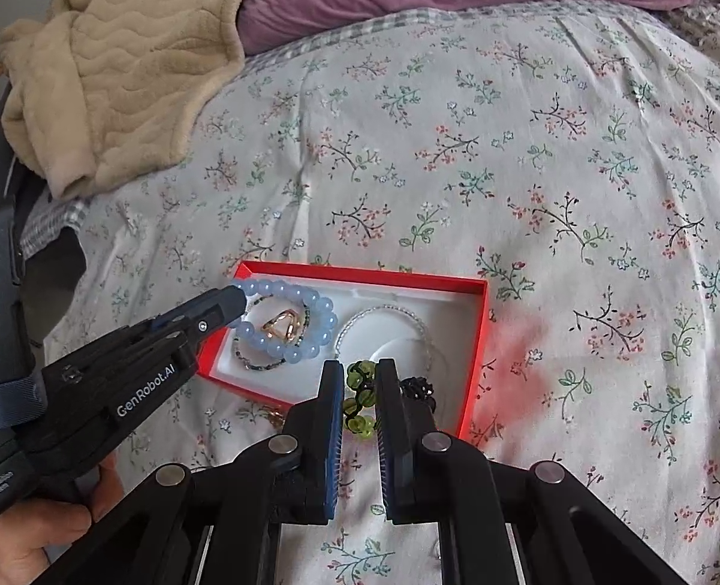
Is the spot at (241, 387) at less than 0.2 m from the camera? No.
I'd like the distance from the camera to the spot at (563, 281). Use a full sentence. Measured from the camera, the spot at (563, 281) is 0.229 m away.
How much farther than the spot at (515, 346) is the spot at (334, 220) from the camera? Use a full sentence. The spot at (334, 220) sits deeper in the scene than the spot at (515, 346), by 0.099 m.
Which is nearest the camera out of the spot at (357, 169) and the spot at (391, 262)? Use a full sentence. Measured from the camera, the closer of the spot at (357, 169) and the spot at (391, 262) is the spot at (391, 262).
